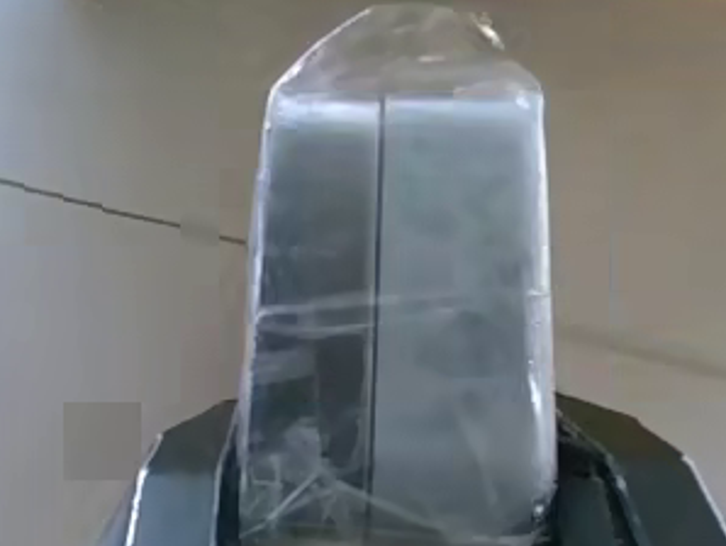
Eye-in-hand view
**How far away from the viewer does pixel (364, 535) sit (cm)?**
7.0 centimetres.

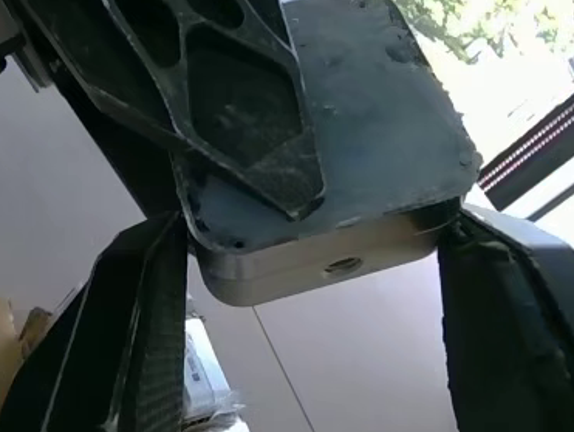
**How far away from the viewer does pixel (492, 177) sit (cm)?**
84.7 centimetres.

